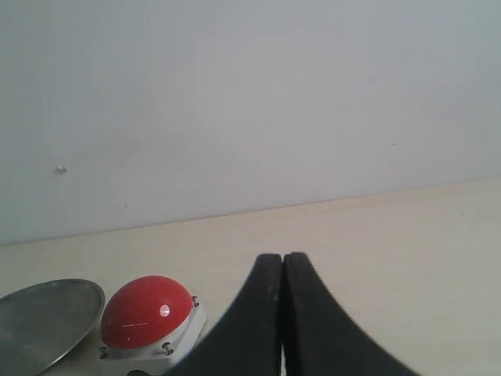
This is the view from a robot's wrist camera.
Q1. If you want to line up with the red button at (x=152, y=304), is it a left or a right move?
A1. Should be left.

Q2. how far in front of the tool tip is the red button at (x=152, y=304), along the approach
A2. Roughly 0.240 meters ahead of the tips.

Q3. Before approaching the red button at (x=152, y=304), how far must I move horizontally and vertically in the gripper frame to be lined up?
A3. The gripper should go 0.118 meters left and 0.194 meters down.

